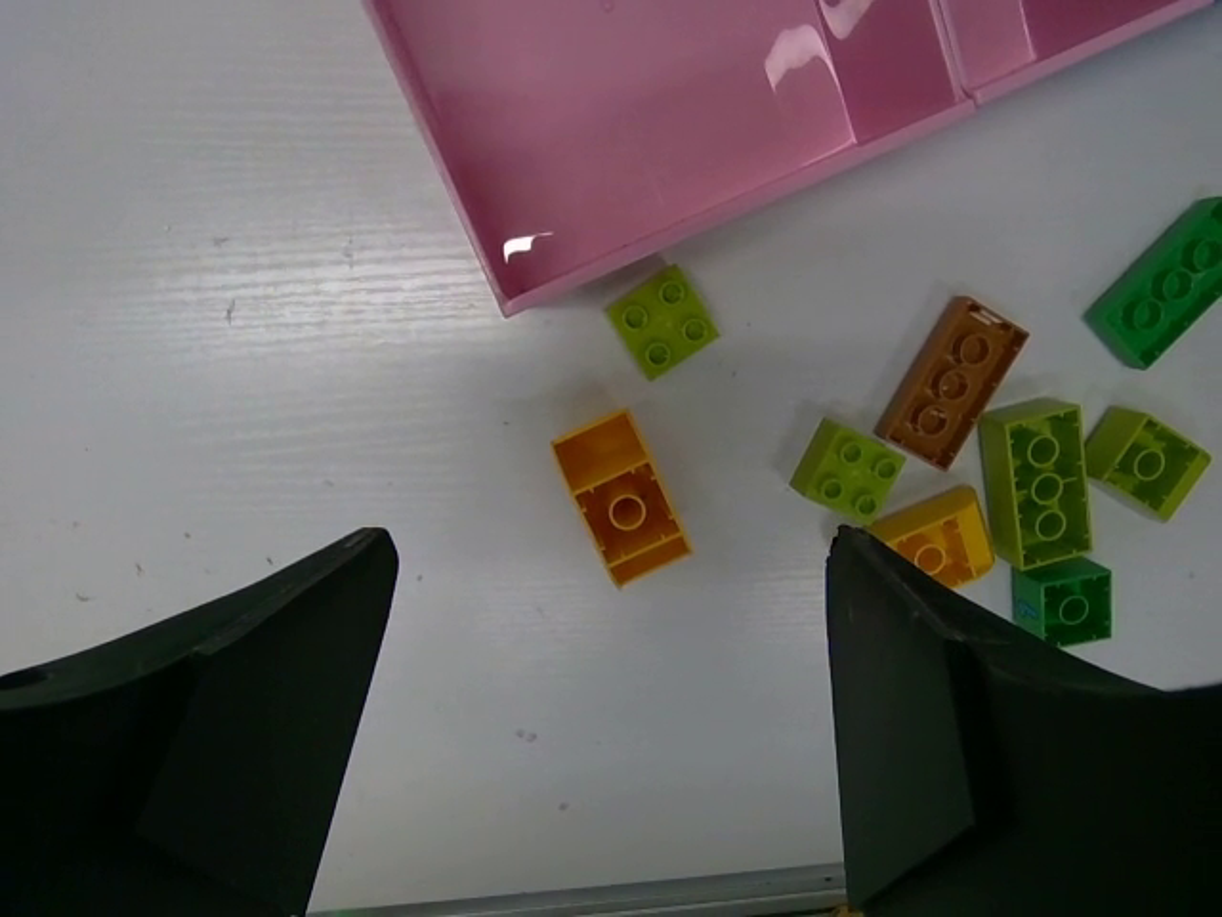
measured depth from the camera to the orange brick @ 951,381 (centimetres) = 30
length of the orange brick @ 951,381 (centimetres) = 6
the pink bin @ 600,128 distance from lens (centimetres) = 27
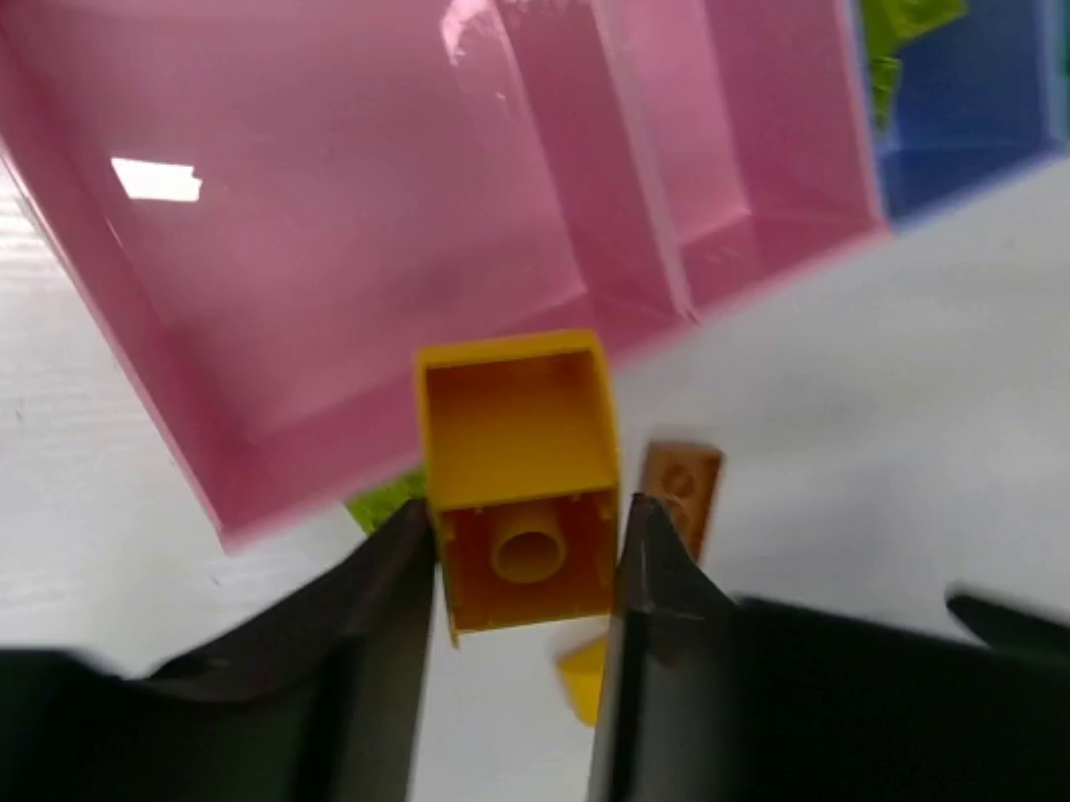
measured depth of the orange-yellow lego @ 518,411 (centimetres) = 14
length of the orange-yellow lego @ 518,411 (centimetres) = 5
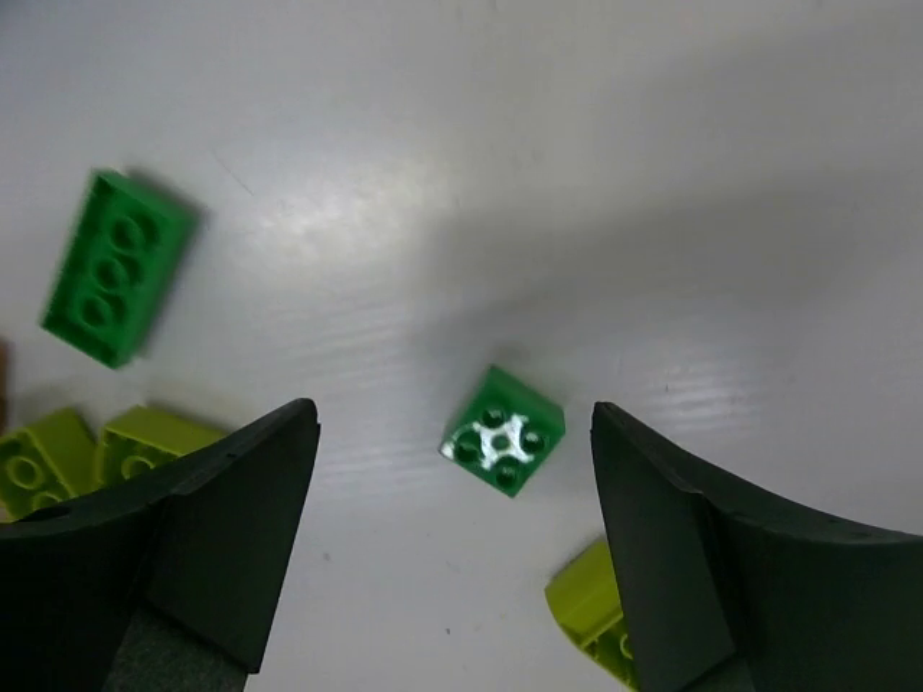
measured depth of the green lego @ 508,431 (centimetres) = 19
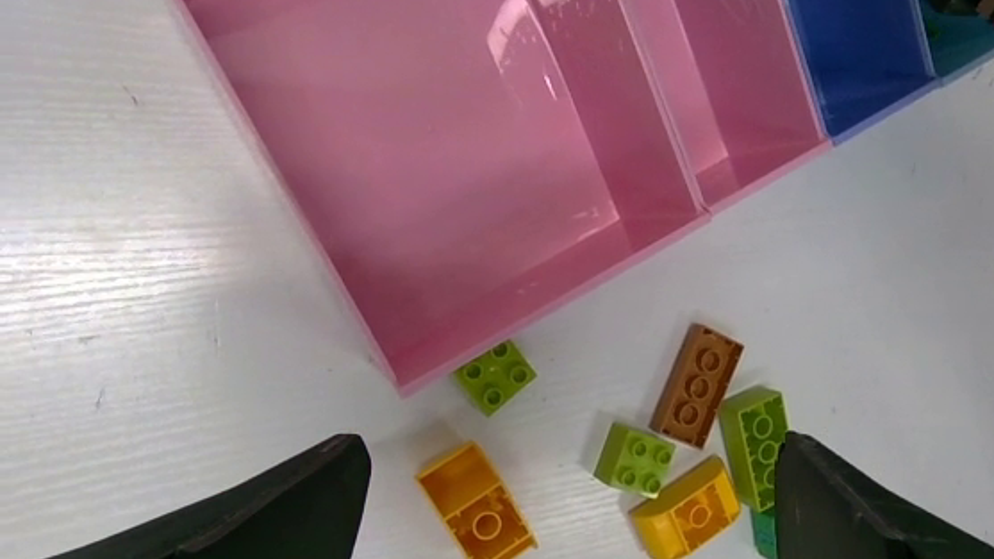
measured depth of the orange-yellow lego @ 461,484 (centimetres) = 32
